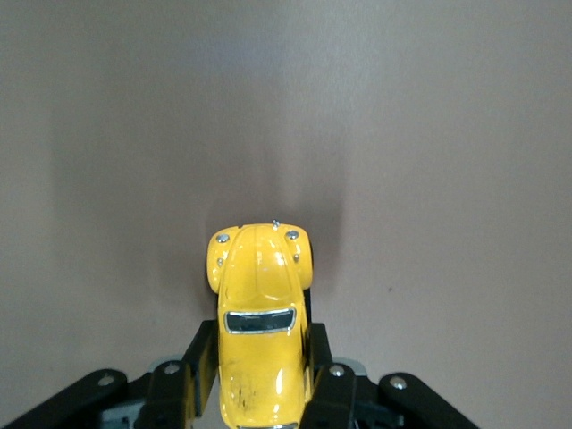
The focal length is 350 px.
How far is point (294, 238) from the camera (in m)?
0.152
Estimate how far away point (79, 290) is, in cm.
16.0
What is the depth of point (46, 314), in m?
0.160
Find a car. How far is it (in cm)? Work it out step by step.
Location: (259, 343)
Edge pixels: (218, 325), (310, 324)
Span in pixels = sqrt((310 - 218)^2 + (325 - 324)^2) = 92 px
Real span: about 3.9 cm
Distance = focal length * real span / span in pixels = 350 * 3.9 / 92 = 14.8 cm
